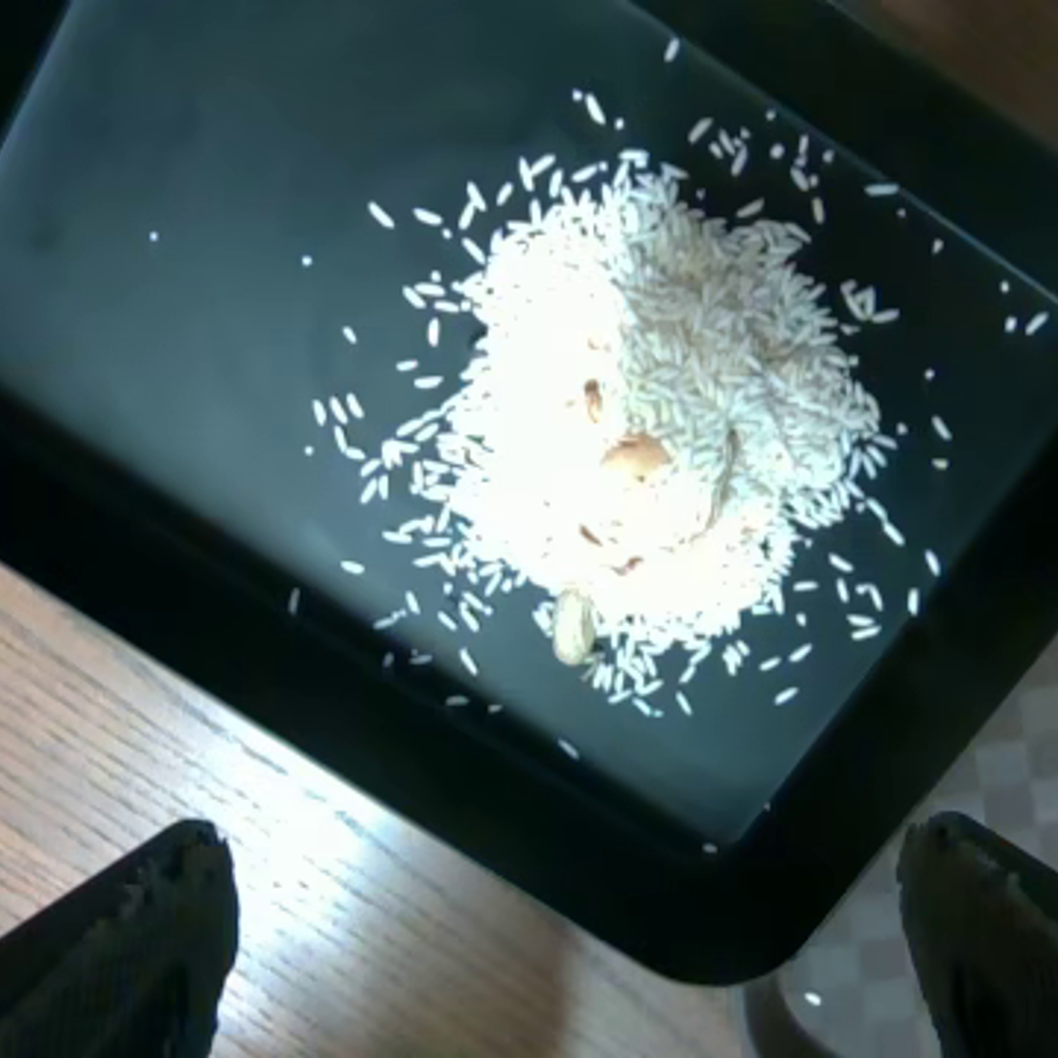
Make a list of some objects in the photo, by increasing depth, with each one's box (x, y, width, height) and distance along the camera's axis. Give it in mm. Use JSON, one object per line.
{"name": "white rice pile", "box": [400, 168, 479, 523], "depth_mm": 215}
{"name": "beige nut", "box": [602, 435, 68, 50], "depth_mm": 215}
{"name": "beige nut", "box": [553, 588, 44, 79], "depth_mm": 237}

